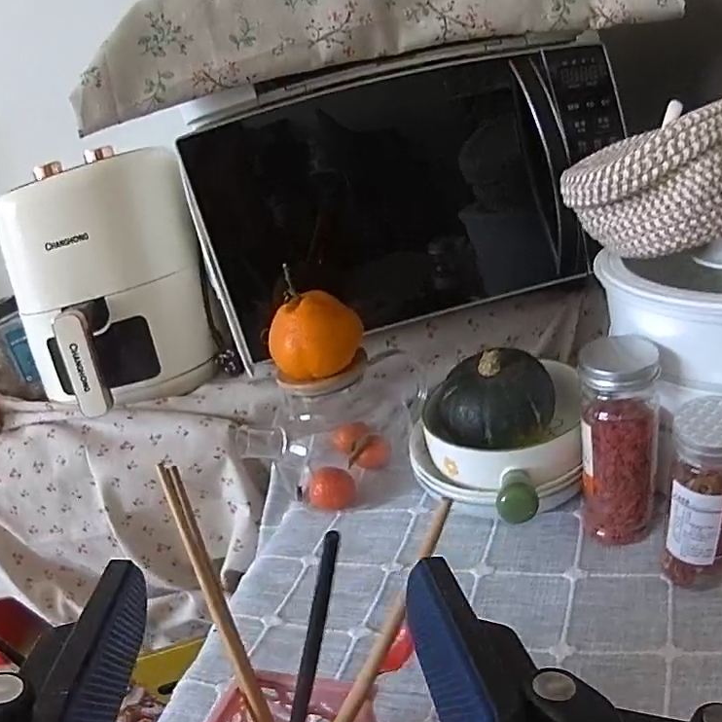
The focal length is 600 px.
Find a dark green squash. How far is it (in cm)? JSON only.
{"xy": [494, 399], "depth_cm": 45.2}
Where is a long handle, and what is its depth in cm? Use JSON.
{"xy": [359, 694], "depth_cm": 21.7}
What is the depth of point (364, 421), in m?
0.589
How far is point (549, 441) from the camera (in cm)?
41.3
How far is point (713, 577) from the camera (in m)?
0.318
